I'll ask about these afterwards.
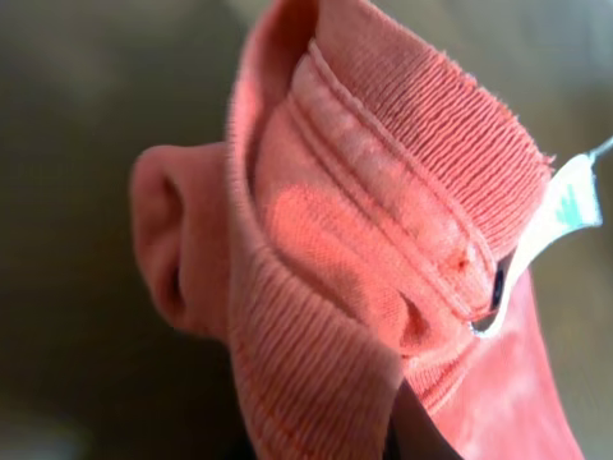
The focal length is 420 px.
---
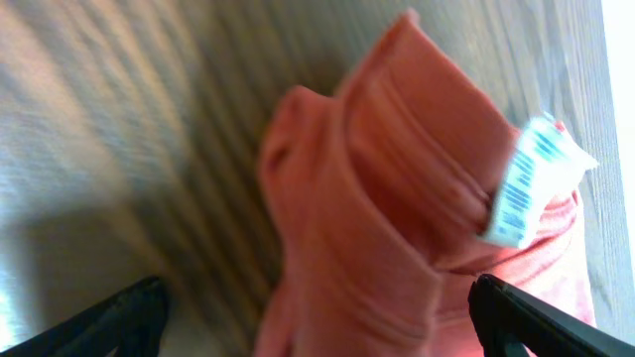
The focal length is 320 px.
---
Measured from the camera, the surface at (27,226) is 8 centimetres away.
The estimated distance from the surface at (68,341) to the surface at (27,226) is 4 centimetres.
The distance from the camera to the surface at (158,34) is 10 centimetres.
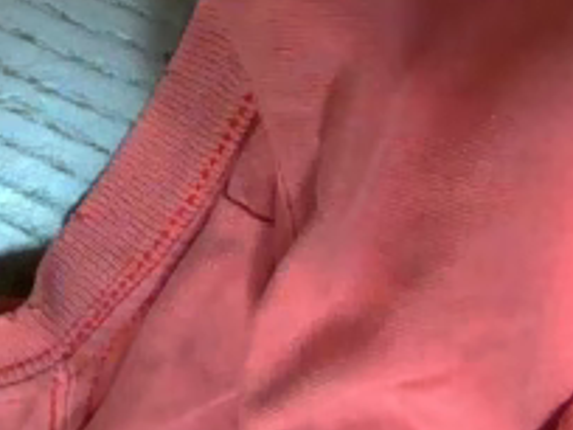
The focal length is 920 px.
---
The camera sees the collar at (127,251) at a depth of 17 centimetres.
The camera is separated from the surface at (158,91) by 16 centimetres.
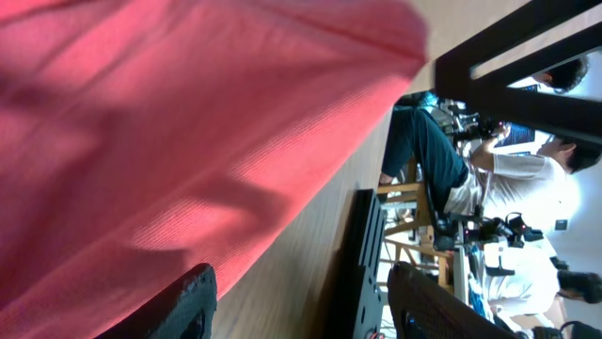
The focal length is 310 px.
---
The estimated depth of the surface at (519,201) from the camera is 149 centimetres.
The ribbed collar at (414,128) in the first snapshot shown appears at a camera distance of 9 centimetres.
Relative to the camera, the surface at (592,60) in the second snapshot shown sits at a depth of 26 centimetres.
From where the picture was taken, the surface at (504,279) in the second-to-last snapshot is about 15 centimetres away.
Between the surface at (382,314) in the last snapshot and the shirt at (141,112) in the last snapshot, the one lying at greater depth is the surface at (382,314) in the last snapshot.
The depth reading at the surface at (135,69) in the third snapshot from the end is 10 centimetres.
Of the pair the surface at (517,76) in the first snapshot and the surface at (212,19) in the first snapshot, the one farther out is the surface at (517,76) in the first snapshot.
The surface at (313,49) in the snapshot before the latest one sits 15 centimetres from the camera.
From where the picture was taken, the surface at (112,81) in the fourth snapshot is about 12 centimetres away.
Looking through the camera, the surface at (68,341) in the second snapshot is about 6 centimetres away.
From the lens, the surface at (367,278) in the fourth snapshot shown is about 29 centimetres away.
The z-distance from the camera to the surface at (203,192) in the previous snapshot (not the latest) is 16 centimetres.
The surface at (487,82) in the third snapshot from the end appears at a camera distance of 19 centimetres.
